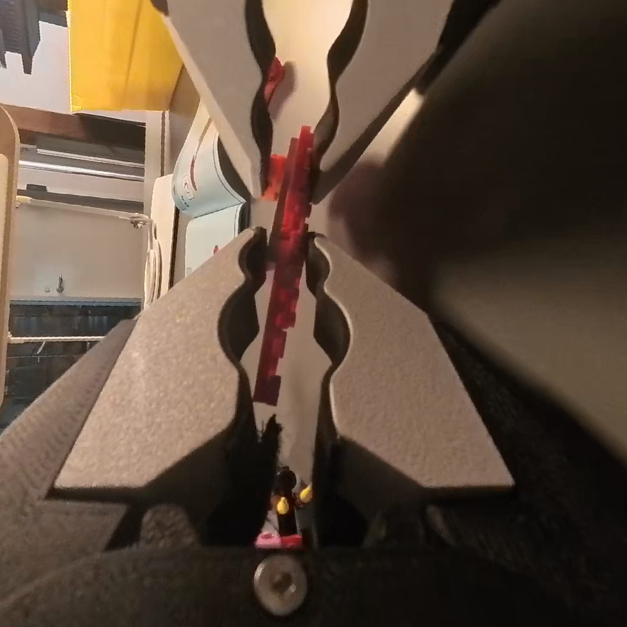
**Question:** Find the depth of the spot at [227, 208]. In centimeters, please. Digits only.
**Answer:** 26.9

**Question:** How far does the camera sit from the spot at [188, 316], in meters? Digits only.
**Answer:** 0.095

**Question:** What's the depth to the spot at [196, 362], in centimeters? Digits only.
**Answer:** 8.5

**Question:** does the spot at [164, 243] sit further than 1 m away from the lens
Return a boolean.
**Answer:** False

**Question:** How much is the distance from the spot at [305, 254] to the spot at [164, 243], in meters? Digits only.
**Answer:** 0.368

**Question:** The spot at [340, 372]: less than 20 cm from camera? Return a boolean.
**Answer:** True

